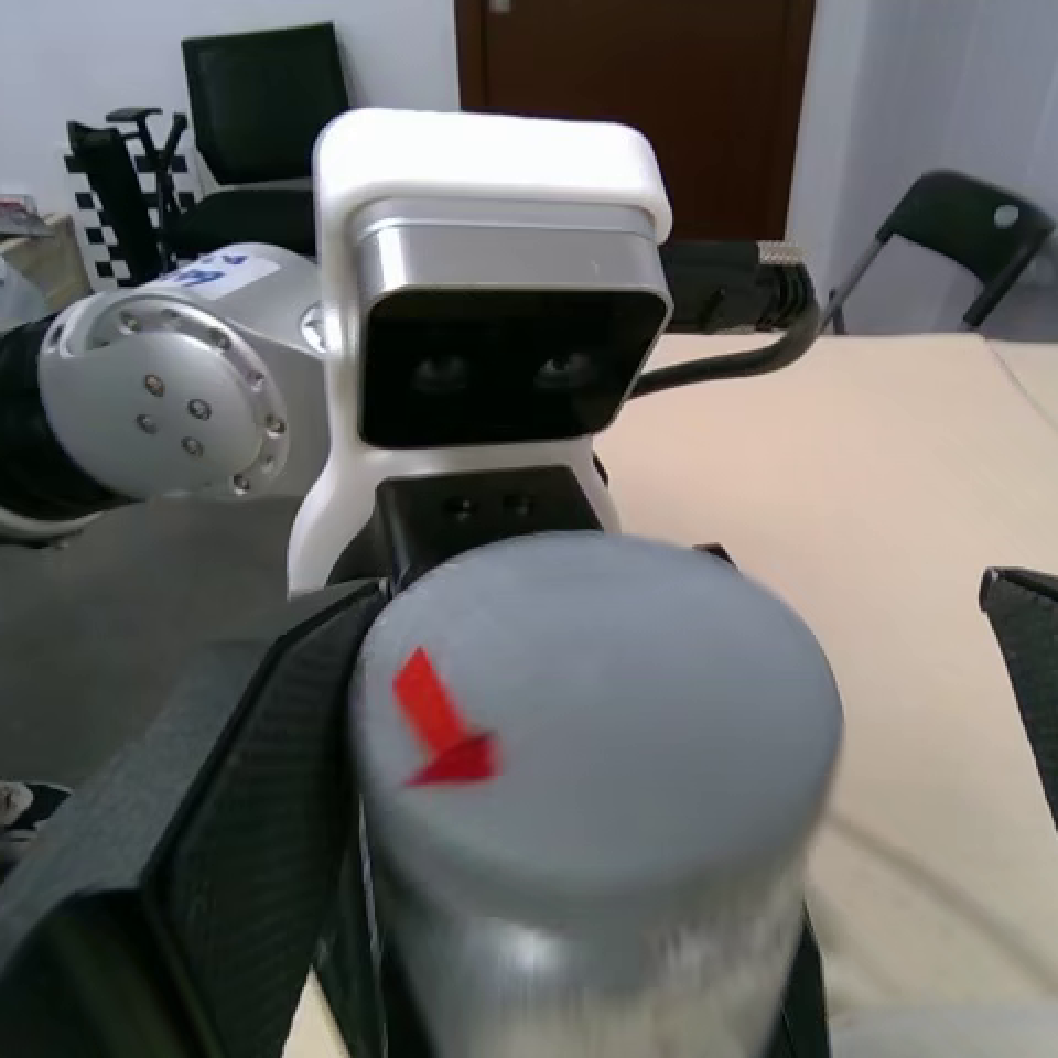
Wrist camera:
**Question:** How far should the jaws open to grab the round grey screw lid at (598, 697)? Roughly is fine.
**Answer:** about 0.04m

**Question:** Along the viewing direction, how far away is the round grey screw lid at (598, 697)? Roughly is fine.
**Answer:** about 0.08m

